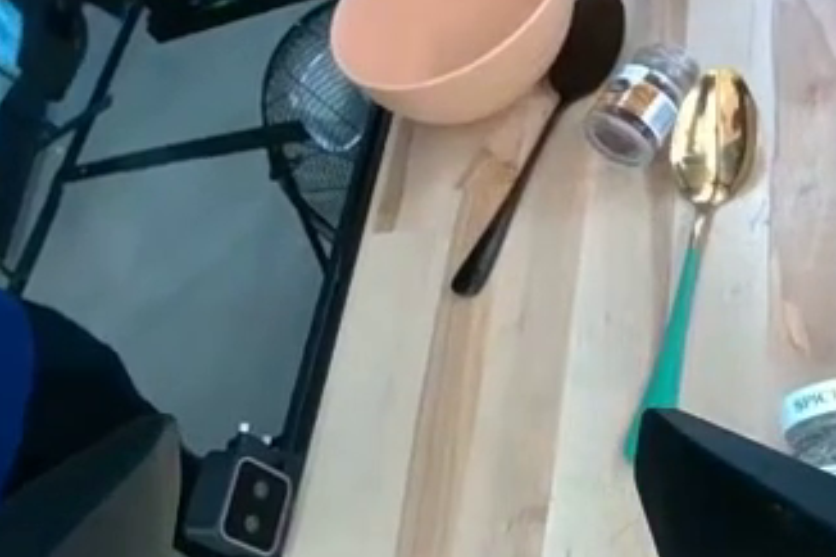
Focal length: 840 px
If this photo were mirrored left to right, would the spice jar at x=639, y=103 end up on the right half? no
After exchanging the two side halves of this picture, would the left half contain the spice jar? yes
